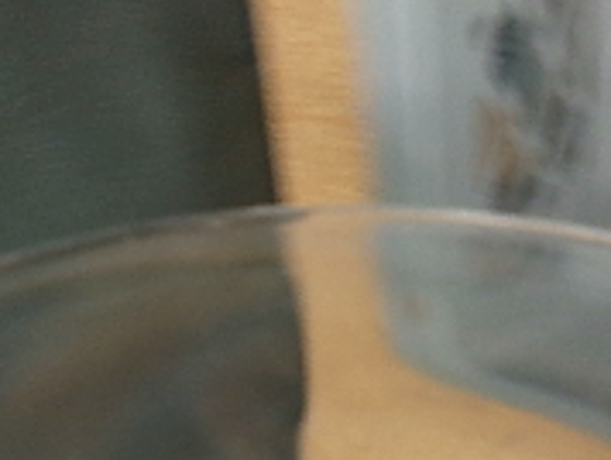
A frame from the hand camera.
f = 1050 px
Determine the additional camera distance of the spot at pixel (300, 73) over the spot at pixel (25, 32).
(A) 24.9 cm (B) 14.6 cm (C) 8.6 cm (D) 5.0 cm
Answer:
C
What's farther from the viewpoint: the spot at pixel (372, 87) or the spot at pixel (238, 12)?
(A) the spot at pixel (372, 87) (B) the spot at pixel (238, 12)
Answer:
B
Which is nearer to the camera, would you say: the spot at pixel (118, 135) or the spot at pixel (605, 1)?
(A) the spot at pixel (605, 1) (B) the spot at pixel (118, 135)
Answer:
A
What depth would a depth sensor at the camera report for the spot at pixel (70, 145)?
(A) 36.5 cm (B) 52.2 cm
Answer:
A
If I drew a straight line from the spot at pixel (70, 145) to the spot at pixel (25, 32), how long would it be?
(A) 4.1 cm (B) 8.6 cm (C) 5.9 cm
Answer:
A
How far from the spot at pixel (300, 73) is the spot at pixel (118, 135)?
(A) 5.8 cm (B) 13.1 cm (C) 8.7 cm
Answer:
C
